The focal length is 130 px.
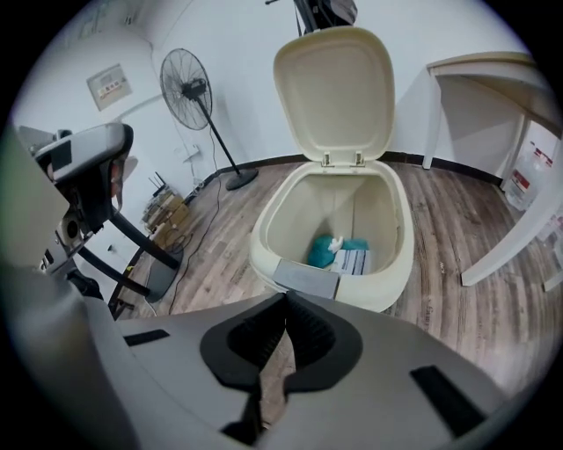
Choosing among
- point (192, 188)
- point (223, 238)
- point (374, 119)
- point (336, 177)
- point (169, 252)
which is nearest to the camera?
point (374, 119)

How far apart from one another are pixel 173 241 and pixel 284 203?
1428mm

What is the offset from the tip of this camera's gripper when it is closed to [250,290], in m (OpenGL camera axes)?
(-0.146, -0.249, -0.478)

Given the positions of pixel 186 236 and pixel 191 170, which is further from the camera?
pixel 191 170

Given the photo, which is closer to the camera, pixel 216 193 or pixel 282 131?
pixel 282 131

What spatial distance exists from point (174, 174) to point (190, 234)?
109.1cm

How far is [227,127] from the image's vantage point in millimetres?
1325

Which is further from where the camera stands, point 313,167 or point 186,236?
point 186,236

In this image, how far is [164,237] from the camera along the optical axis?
1.23 m

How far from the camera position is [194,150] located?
64.09 inches

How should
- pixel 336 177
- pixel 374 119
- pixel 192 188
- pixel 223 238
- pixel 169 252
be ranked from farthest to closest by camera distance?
1. pixel 192 188
2. pixel 169 252
3. pixel 223 238
4. pixel 336 177
5. pixel 374 119

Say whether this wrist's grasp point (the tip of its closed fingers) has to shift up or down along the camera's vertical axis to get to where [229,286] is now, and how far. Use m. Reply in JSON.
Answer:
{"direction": "down", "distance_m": 0.261}

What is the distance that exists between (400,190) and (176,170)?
225.9 centimetres

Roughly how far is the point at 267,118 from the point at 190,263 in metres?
1.44

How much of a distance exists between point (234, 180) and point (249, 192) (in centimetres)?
46.8

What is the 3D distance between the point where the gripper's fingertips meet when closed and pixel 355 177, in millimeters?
271

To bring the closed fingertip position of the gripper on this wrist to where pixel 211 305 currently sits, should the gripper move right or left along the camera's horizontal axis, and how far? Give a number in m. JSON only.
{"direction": "left", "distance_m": 0.360}

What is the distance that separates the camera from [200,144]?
1652 millimetres

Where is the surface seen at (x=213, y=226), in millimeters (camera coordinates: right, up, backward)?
(-584, 0, -1051)

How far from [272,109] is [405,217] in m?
1.40

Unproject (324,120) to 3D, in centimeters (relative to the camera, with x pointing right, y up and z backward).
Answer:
(7.8, 20.1, -21.1)

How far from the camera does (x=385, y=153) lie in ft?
2.88

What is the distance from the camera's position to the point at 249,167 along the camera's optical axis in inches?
66.67

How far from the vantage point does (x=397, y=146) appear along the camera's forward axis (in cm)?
78.6

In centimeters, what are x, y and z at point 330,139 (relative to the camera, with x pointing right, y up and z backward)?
(9.7, 17.8, -23.7)

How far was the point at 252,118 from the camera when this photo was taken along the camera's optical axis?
1.14 meters

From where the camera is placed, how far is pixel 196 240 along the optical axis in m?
1.00
